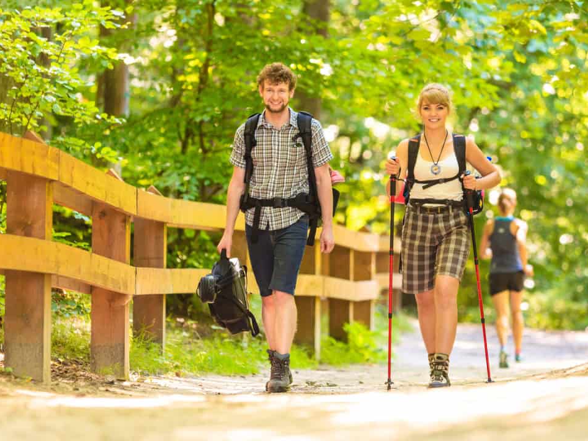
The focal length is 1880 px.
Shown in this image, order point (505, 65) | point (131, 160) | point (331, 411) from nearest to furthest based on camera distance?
1. point (331, 411)
2. point (131, 160)
3. point (505, 65)

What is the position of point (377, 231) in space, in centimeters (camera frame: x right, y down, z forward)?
(224, 29, 5040)

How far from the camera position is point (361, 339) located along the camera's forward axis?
22051mm

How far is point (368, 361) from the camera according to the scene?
2163cm

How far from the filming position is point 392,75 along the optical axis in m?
22.0

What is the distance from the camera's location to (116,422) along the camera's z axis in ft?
25.3

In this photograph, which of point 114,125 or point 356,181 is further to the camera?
point 356,181

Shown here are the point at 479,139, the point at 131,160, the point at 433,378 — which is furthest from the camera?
the point at 479,139

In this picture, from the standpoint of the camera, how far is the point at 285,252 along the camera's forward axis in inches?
486

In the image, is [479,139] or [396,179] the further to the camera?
[479,139]

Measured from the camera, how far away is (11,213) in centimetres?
1067

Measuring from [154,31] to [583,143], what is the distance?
23059 mm

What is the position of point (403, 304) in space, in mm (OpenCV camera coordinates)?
(2909, 2213, 49828)

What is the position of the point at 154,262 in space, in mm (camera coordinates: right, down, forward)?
(-1113, 334, 15016)

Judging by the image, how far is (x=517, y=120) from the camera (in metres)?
38.8

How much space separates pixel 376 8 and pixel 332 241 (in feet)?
50.9

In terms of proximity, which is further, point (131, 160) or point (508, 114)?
point (508, 114)

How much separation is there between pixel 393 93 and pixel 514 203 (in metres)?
2.00

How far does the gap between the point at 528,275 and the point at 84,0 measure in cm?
864

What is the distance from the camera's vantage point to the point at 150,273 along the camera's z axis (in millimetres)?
14195

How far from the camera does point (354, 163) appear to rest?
4226cm

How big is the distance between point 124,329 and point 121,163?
494cm

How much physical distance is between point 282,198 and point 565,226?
34.1 metres
